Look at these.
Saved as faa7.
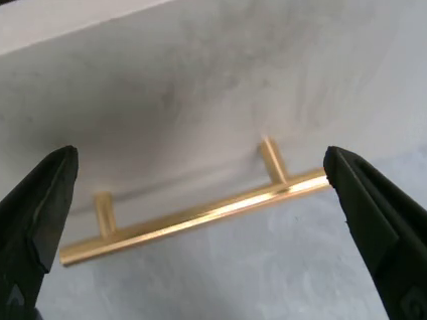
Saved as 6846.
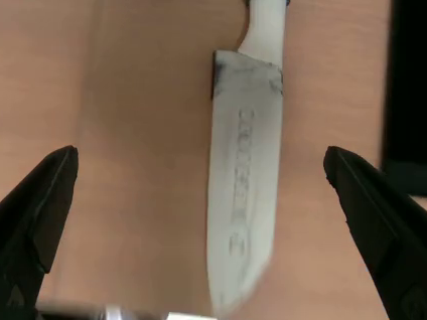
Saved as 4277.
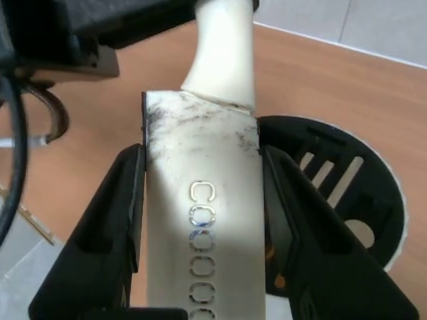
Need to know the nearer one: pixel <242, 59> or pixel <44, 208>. pixel <242, 59>
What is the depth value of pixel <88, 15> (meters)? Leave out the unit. 0.124
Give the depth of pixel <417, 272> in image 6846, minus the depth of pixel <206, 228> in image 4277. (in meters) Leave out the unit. -0.027
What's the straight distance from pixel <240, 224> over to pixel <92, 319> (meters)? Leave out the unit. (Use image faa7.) 0.321
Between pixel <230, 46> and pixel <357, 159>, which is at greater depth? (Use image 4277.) pixel <357, 159>
